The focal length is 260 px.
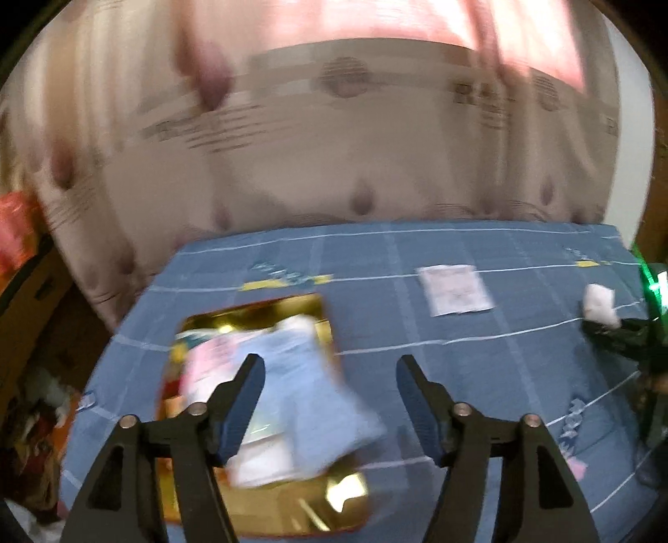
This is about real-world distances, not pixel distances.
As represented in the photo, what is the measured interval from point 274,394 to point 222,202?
1.406 feet

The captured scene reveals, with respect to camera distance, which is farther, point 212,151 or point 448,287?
point 212,151

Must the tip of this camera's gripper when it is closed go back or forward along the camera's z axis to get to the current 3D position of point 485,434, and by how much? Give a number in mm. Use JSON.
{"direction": "back", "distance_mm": 73}

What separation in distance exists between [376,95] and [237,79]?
0.231m

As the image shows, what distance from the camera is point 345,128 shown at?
372mm

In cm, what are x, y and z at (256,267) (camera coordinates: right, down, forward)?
(-12.3, -3.5, 42.1)

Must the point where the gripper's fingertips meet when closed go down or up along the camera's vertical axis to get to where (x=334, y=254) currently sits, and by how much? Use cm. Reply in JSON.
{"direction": "up", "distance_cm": 9.1}

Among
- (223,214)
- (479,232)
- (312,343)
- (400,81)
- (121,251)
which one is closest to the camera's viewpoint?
(312,343)

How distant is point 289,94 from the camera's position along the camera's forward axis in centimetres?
32.7

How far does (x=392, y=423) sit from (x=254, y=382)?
0.522ft

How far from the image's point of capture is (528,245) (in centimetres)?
37.8

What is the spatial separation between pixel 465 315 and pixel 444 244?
0.542ft

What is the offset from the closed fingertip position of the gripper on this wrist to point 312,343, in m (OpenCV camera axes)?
(-0.013, 0.008, 0.066)

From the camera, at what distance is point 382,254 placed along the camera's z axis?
15.90 inches

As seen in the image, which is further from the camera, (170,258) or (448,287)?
(170,258)

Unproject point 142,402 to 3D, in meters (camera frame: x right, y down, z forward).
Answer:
(-0.236, 0.143, 0.236)

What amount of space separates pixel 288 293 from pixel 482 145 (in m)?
0.426

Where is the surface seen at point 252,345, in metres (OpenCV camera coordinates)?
(-0.056, 0.041, 0.177)

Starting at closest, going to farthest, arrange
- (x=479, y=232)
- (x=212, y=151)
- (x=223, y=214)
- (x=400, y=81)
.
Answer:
(x=400, y=81) → (x=212, y=151) → (x=479, y=232) → (x=223, y=214)

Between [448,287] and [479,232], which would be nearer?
[448,287]

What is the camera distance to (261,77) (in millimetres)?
300

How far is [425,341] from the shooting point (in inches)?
10.42

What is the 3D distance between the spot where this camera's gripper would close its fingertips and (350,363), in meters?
0.141

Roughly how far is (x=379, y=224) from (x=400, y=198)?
0.066 meters

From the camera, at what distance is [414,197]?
45.6 centimetres

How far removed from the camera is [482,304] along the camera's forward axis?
29.1cm

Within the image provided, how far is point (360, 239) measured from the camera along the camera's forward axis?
445mm
